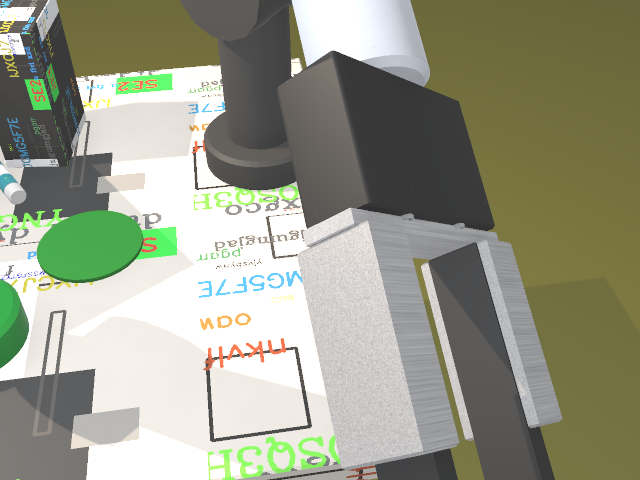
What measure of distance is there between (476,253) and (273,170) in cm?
45.3

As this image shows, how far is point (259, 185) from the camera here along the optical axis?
0.73 metres

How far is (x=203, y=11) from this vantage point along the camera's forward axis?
64.1 cm

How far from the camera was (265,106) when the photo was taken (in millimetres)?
704

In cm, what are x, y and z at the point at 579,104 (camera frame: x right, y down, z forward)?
(70.4, -36.8, 203.0)

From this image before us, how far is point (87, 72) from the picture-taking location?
2.19 m

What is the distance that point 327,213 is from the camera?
252 millimetres

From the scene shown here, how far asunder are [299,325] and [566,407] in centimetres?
84.6

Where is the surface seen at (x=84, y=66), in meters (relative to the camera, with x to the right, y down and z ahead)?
(-0.698, -0.514, 2.216)

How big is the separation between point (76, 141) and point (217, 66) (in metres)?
0.21

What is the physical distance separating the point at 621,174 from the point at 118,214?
142.3 cm

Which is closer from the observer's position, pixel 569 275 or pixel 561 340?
pixel 561 340

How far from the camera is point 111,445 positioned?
1.727ft

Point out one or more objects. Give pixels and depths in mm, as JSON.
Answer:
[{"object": "coaster", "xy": [90, 246], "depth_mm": 677}]

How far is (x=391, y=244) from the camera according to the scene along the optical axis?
0.24 metres

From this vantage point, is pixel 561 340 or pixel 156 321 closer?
pixel 156 321

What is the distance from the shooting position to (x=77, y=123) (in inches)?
31.94

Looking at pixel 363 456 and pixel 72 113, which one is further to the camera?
pixel 72 113
